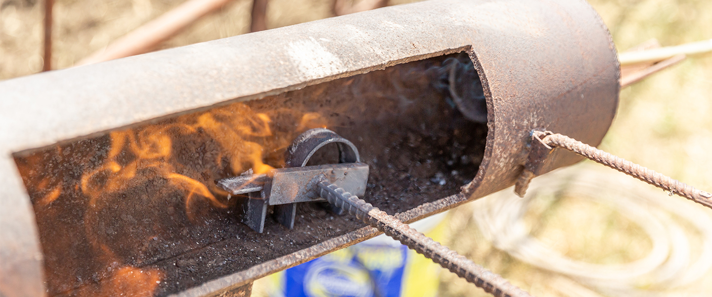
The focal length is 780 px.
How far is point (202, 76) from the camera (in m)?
0.462
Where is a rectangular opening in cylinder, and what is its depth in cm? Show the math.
Position in the image: (181, 160)
Opposite edges: (39, 234), (484, 106)
Apparent size = √((484 − 39)² + (234 − 106)²) = 463 px
Real size ≈ 36.0 cm
Distance from the camera = focal length × real size ÷ apparent size = 780 × 36.0 ÷ 463 = 60.6 cm
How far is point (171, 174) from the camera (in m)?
0.602
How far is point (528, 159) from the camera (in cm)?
58.9
